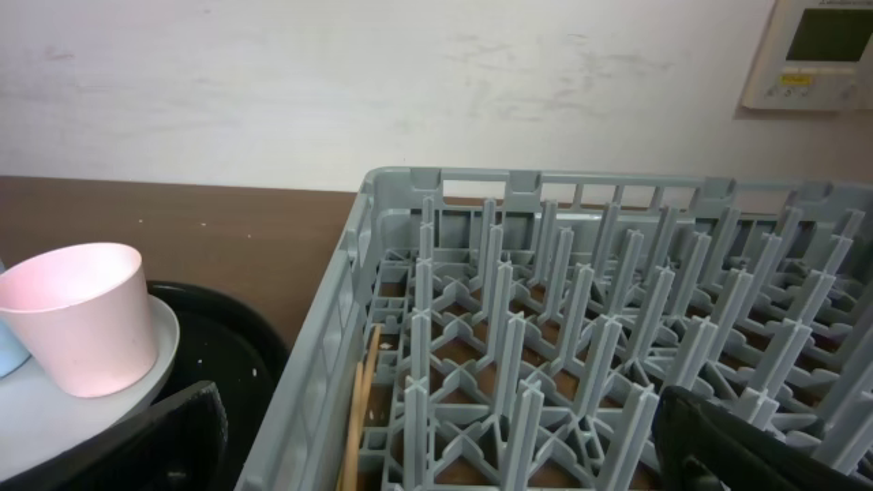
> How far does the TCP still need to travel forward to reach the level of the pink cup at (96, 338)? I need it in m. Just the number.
0.146
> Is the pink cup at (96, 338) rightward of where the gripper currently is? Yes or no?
No.
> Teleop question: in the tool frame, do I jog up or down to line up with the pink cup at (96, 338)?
down
